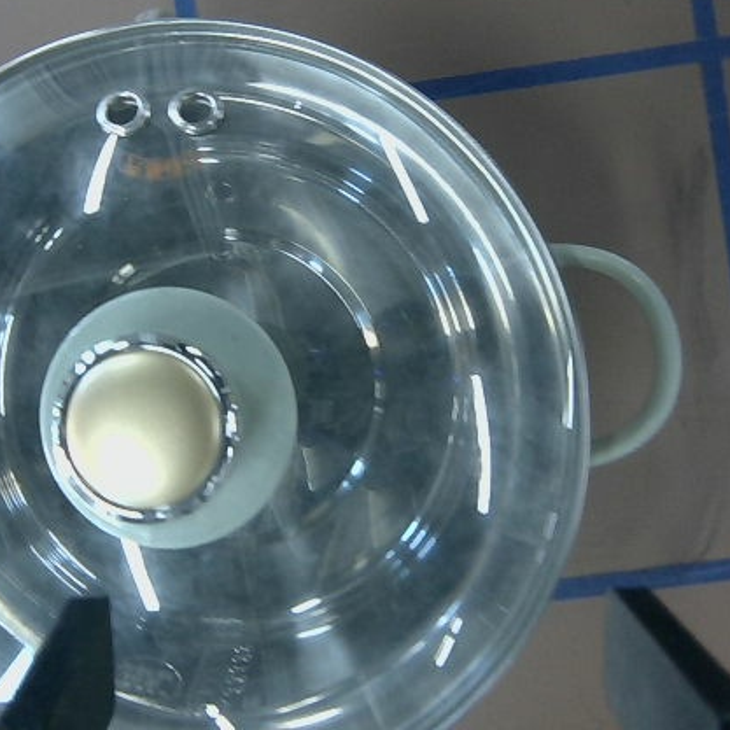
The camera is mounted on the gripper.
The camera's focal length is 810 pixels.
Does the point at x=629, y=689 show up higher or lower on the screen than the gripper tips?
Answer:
lower
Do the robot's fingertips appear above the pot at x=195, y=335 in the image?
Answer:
no
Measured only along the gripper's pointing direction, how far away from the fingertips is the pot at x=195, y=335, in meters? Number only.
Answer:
0.058
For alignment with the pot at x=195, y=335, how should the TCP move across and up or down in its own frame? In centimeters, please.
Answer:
left 3.8 and up 4.7
